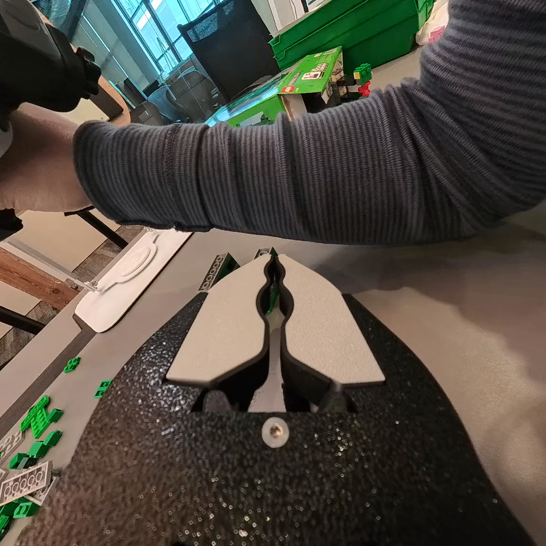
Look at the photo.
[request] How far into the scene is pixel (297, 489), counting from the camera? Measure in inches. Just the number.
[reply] 1.6
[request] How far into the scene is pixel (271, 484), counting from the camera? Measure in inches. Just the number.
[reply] 1.7
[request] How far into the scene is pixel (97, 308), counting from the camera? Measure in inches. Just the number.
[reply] 13.9
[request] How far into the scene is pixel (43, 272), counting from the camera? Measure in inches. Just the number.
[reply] 72.7
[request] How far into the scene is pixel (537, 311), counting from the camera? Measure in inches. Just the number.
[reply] 4.7
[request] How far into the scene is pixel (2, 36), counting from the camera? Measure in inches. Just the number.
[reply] 3.6
